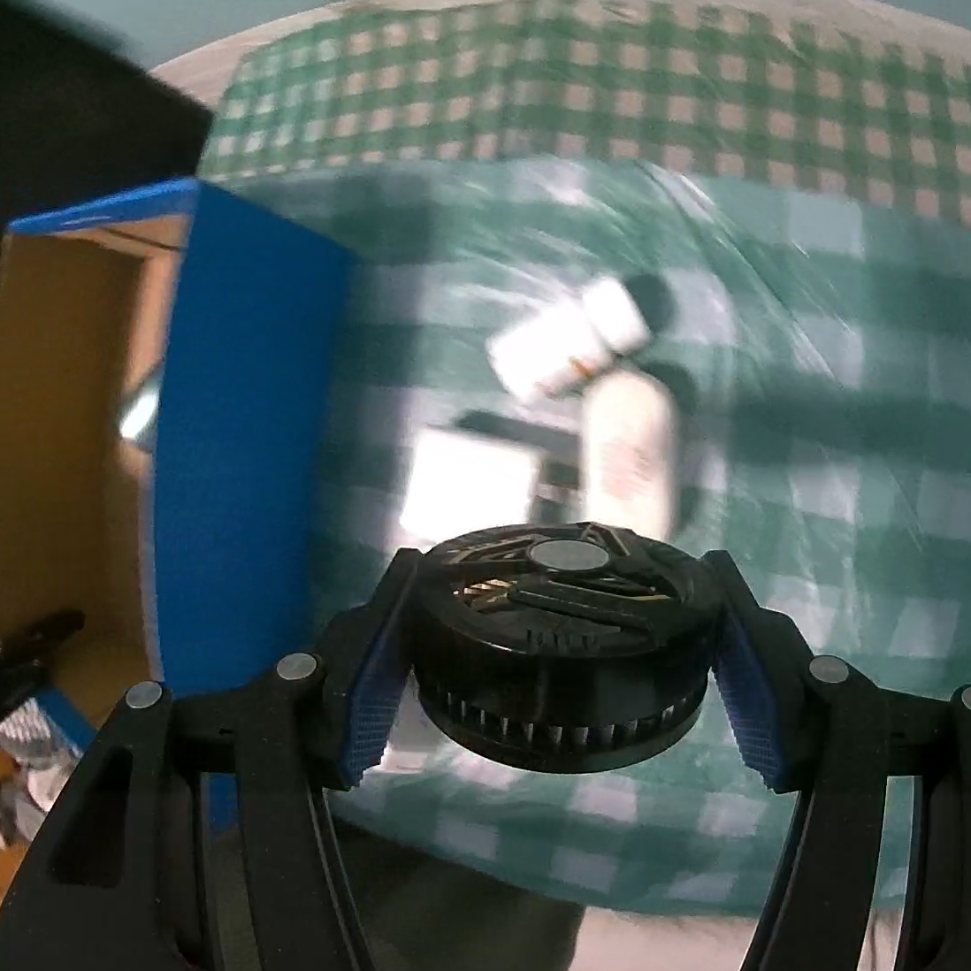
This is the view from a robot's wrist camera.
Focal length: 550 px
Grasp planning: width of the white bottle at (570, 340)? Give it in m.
approximately 0.033 m
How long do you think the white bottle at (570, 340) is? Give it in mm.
approximately 60 mm
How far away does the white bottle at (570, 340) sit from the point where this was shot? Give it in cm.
approximately 20.7 cm
